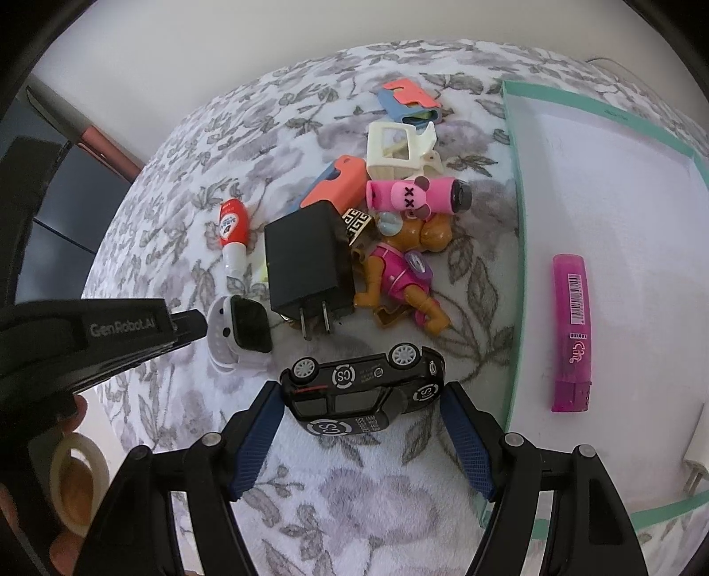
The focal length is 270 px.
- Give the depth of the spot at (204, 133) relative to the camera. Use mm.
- 365 mm
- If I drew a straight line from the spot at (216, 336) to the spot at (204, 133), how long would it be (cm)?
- 45.7 cm
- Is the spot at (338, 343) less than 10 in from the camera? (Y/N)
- Y
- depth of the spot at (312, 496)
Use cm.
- 13.1 cm
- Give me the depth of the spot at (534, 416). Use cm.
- 10.5 cm
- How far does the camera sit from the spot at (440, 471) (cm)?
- 11.5 cm
